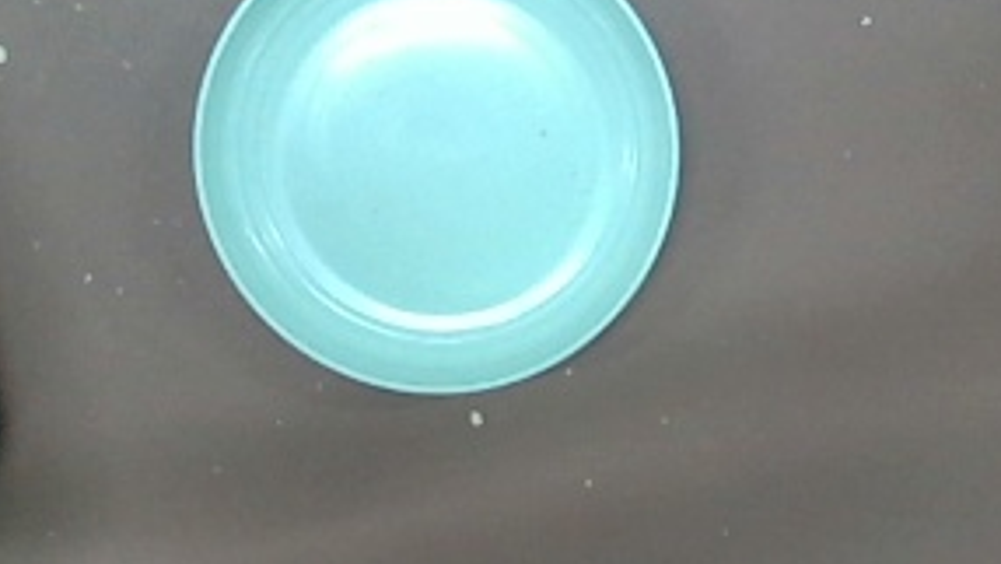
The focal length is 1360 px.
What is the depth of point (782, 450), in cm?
60.8
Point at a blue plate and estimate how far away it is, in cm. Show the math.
Pixel: (432, 110)
Edge pixels: (197, 150), (677, 150)
Size in pixels = 677 − 197 = 480 px
Real size ≈ 19.8 cm
Depth = focal length × real size ÷ size in pixels = 1360 × 19.8 ÷ 480 = 56.1 cm
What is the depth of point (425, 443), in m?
0.601
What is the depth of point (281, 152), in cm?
56.9
